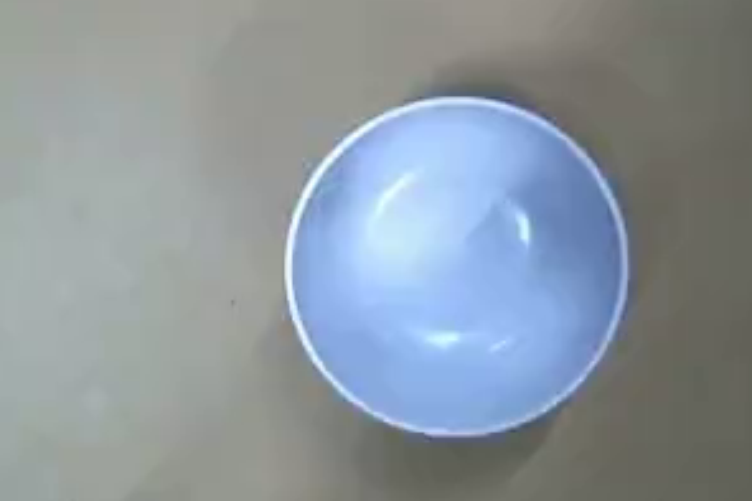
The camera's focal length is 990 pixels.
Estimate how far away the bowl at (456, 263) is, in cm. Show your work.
Physical span ≈ 14.0 cm
Opposite edges: (285, 267), (628, 267)
Apparent span = 628 − 285 = 343 px
Depth = focal length × physical span / apparent span = 990 × 14.0 / 343 = 40.4 cm
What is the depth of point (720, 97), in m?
0.441
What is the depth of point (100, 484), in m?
0.448
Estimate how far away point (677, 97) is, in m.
0.440
